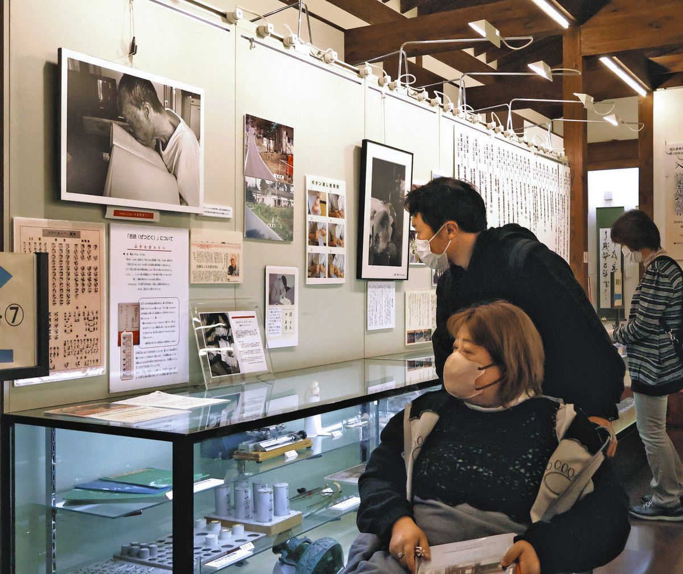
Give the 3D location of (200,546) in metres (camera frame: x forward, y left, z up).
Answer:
(1.82, 0.35, -0.64)

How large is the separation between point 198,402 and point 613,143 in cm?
840

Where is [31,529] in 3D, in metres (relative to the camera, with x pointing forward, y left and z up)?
(2.12, 0.89, -0.70)

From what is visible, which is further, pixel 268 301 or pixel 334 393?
pixel 268 301

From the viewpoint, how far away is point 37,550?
2137 mm

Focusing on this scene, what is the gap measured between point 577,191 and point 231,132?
13.5ft

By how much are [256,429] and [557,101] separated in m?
4.24

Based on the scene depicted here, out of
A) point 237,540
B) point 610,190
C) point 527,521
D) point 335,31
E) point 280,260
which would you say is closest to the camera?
point 527,521

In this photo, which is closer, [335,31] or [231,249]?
[231,249]

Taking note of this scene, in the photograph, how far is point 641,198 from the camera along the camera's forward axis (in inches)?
267

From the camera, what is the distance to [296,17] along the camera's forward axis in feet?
17.7

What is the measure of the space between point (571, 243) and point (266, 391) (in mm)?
4422

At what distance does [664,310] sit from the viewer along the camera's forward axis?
3.83 meters

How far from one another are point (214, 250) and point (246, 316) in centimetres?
31

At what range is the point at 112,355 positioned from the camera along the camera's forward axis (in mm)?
2400

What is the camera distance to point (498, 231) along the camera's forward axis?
6.97 ft

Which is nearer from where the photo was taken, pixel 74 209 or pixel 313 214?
pixel 74 209

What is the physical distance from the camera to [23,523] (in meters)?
2.12

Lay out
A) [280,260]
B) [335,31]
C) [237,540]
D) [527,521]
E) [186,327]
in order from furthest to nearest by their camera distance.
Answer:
[335,31], [280,260], [186,327], [237,540], [527,521]

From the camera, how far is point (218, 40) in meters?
2.84

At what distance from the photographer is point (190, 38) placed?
8.93 feet

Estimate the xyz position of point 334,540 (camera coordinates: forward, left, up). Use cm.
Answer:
(241, 2, -82)

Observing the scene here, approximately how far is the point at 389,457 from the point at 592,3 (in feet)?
17.6
